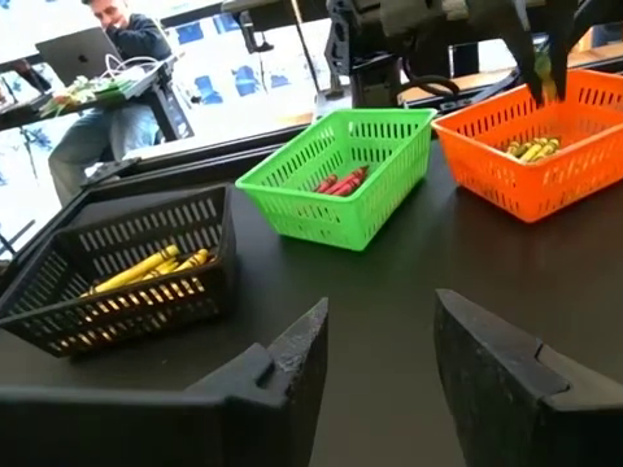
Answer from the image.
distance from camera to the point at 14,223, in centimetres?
273.3

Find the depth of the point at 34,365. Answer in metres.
0.307

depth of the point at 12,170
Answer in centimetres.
327.3

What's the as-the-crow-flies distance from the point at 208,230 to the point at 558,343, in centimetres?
26.8

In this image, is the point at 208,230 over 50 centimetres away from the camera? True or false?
False

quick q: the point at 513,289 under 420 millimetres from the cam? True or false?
True

